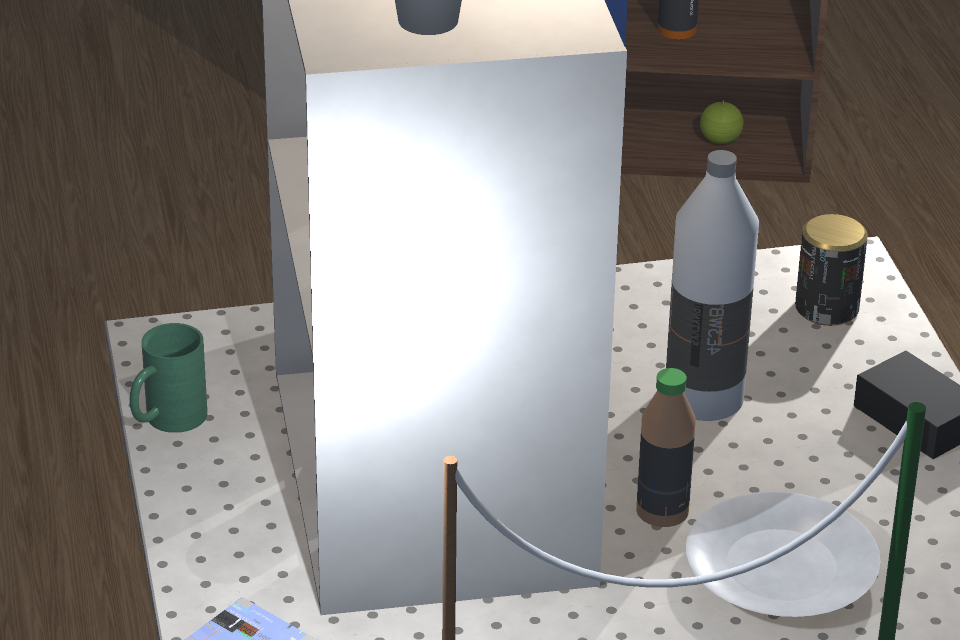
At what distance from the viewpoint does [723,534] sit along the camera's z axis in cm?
279.5

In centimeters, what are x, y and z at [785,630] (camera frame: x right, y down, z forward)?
(30.3, 30.8, 269.0)

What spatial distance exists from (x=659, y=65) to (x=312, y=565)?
2.03m

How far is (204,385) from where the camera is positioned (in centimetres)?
293.5

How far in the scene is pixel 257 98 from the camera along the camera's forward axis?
4.92 meters

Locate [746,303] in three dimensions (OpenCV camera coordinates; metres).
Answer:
(0.285, -0.018, 2.899)

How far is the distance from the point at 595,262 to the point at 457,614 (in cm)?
41.7

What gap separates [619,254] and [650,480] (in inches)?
69.17

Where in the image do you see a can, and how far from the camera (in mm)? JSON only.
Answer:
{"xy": [831, 269], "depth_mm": 3070}

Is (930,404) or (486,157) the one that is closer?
(486,157)

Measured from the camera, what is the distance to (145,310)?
437.3cm

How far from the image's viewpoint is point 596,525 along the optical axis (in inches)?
106.03

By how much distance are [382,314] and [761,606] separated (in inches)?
20.01

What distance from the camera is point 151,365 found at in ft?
9.50

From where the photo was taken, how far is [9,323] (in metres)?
4.34

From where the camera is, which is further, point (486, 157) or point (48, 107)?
point (48, 107)

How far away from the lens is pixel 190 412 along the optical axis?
2.93 metres

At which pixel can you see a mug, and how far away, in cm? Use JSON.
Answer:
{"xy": [172, 379], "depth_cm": 289.7}

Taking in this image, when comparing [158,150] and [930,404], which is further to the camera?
[158,150]
